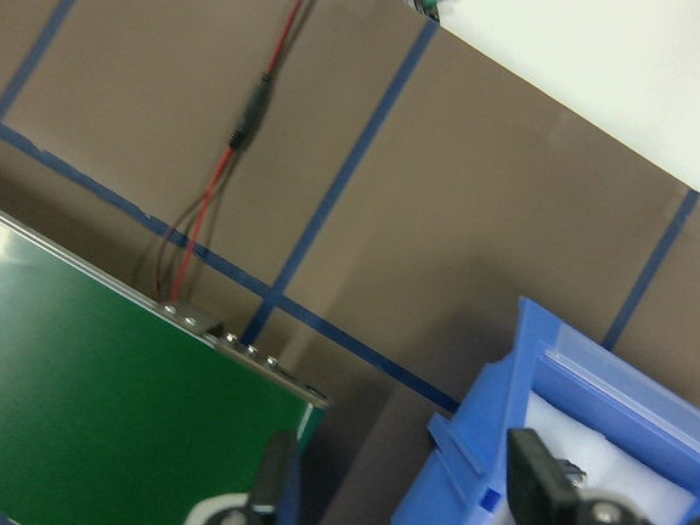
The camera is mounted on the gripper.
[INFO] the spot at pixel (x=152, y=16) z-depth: 0.416 metres
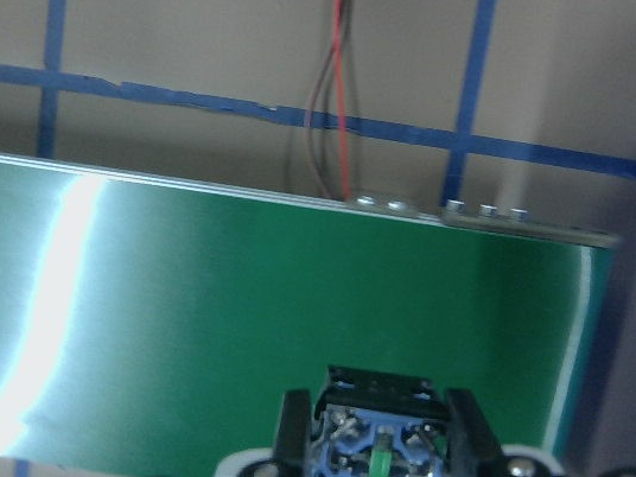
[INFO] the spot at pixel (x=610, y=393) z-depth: 0.328 metres
